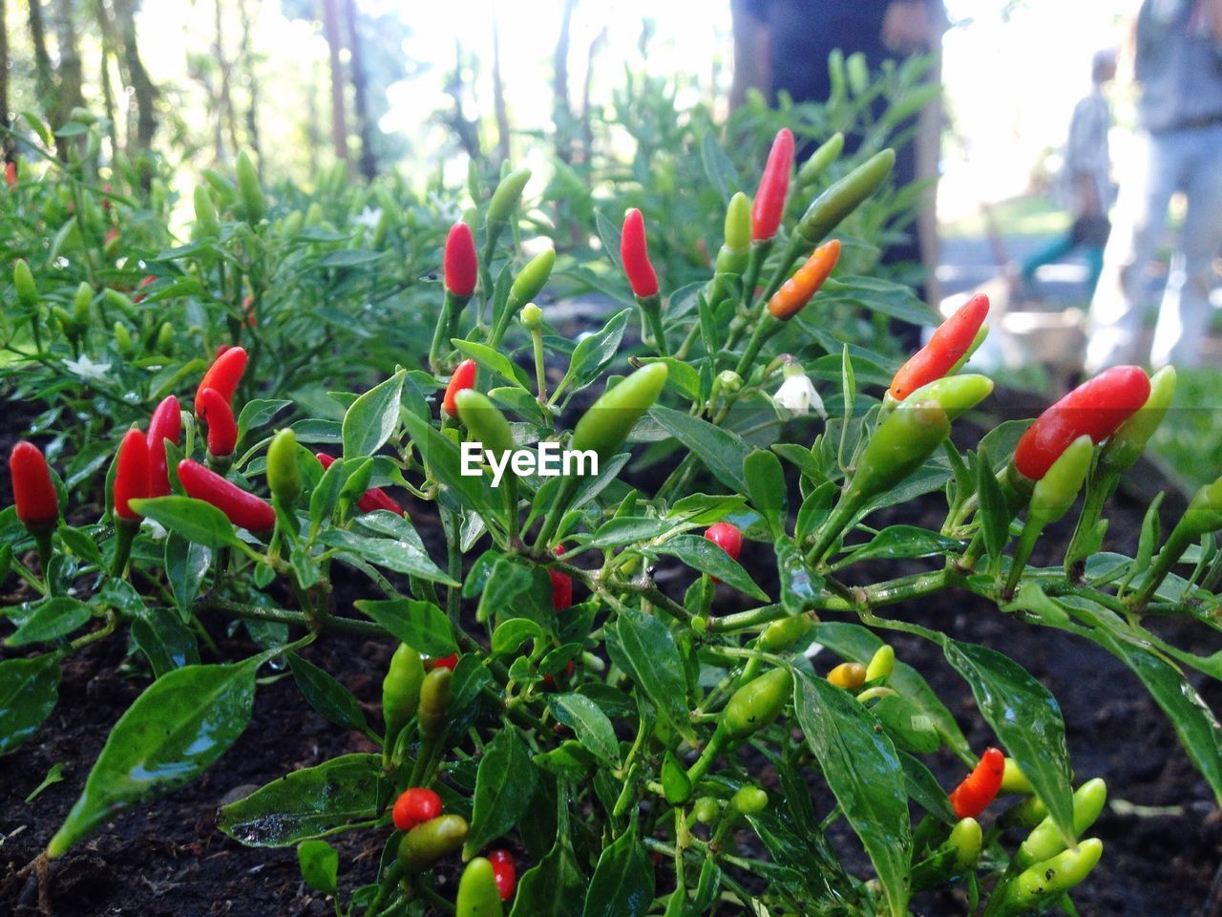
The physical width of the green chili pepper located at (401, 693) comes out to 8 mm.
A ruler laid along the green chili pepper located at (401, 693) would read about 24 mm.
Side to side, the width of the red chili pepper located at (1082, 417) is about 11 mm.
